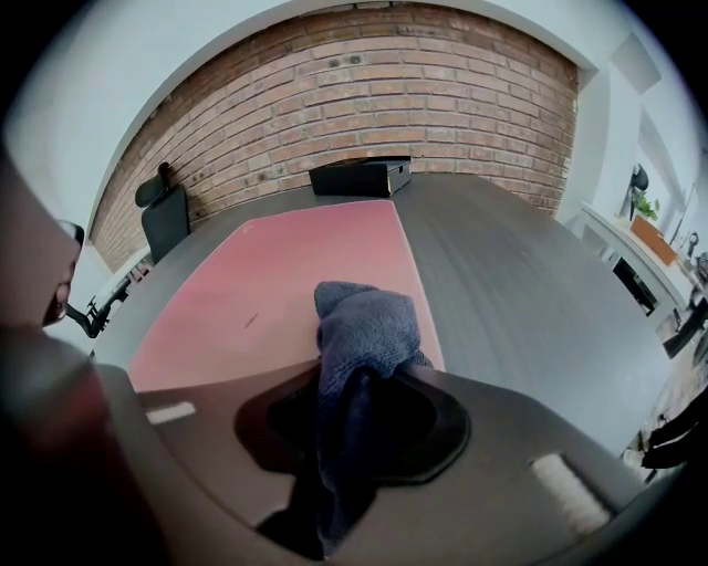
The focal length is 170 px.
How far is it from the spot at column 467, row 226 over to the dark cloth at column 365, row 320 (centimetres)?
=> 25.5 cm.
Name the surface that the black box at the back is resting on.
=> A dark grey tabletop
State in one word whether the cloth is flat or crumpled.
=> Crumpled
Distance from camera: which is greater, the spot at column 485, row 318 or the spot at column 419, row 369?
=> The spot at column 485, row 318.
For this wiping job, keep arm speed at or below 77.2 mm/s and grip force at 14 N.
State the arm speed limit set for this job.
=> The arm speed limit is 77.2 mm/s.
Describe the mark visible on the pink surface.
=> There is a short, dark, slanted streak on it.
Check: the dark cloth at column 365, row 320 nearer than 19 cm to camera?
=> Yes.
